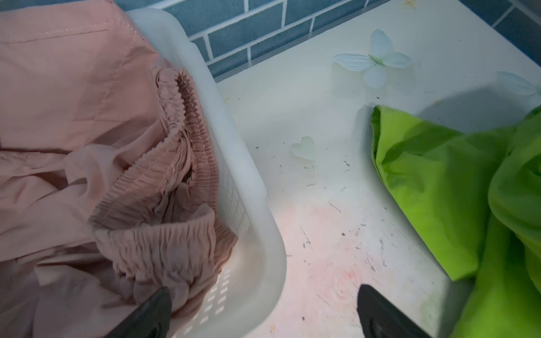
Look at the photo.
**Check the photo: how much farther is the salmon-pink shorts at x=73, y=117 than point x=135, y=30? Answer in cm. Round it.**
3 centimeters

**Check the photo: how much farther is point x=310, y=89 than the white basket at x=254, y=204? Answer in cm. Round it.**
15 centimeters

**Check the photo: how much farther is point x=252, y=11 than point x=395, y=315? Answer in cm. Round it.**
18 centimeters

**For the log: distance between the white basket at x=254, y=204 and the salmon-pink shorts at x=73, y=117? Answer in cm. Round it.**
22 centimeters

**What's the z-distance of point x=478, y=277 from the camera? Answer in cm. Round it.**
19 centimeters

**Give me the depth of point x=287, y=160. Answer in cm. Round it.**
25 centimeters

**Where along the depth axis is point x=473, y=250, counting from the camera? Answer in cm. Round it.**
20 centimeters

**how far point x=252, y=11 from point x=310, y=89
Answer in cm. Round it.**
12 centimeters

